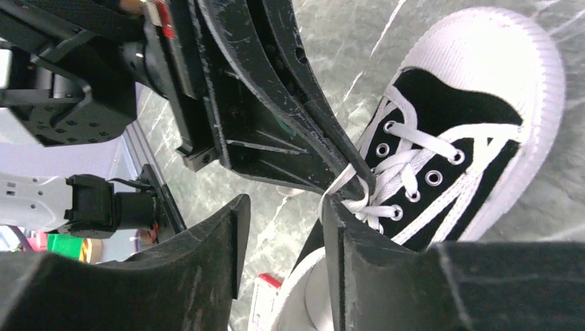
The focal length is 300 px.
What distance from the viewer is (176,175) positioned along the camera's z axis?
49.3 cm

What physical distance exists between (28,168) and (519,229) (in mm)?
851

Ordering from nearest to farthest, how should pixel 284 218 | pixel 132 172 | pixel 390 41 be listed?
1. pixel 390 41
2. pixel 284 218
3. pixel 132 172

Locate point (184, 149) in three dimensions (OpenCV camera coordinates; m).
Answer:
(-0.065, -0.008, 0.171)

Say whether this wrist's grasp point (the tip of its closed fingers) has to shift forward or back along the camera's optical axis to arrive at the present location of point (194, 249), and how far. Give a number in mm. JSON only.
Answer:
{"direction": "back", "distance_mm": 72}

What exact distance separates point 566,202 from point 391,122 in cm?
10.3

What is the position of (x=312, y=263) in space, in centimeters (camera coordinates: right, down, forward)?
(0.9, 6.3, 18.9)

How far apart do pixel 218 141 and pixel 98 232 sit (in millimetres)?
378

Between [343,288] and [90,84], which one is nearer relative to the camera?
[343,288]

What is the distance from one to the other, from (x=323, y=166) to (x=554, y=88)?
116 mm

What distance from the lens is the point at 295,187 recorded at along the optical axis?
0.17 metres

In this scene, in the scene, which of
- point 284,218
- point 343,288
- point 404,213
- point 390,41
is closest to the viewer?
point 343,288

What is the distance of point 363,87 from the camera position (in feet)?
0.84

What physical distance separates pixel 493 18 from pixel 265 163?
0.485 ft

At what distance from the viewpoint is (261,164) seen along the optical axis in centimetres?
17.9

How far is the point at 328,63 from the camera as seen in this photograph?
0.944ft

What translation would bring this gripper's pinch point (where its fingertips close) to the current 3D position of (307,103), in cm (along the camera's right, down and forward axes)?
(1.0, -4.9, 0.1)

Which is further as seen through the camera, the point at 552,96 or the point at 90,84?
the point at 90,84

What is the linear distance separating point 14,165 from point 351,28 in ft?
2.44

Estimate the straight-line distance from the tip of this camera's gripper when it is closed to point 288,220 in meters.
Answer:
0.16

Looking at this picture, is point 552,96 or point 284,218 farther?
point 284,218

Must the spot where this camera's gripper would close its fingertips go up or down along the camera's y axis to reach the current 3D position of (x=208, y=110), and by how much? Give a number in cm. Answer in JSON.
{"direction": "up", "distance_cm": 4.7}

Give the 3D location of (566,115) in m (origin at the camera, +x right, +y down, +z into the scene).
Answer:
(0.149, -0.027, 0.164)

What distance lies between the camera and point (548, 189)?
0.547ft

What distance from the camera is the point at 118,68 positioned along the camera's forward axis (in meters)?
0.20

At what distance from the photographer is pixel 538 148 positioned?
0.14 metres

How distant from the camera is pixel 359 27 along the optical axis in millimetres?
267
